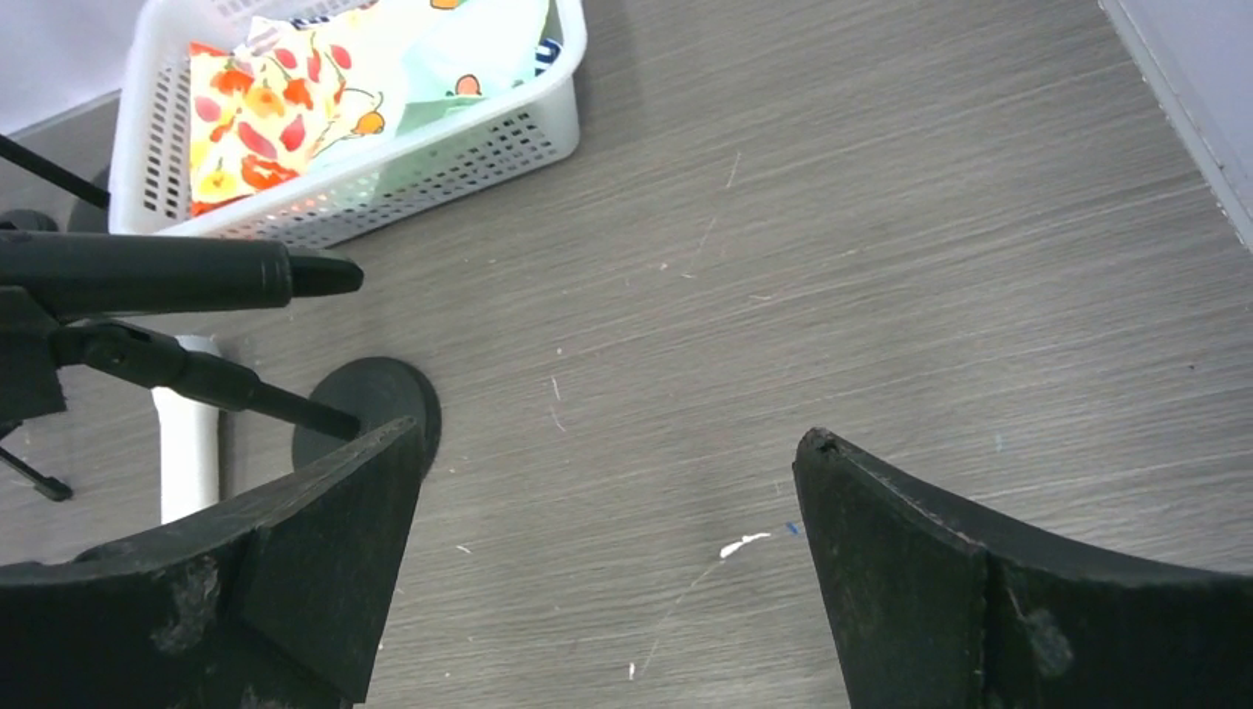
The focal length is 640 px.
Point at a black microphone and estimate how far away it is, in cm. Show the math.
Position in the image: (93, 273)
Edge pixels: (179, 312), (182, 236)
Size in pixels = sqrt((182 - 179)^2 + (312 - 236)^2) = 76 px
Real size: about 3.2 cm
Distance = focal length * real size / size in pixels = 640 * 3.2 / 76 = 26.9 cm
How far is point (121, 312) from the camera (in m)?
0.259
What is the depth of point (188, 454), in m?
0.439
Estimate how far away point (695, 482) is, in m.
0.365
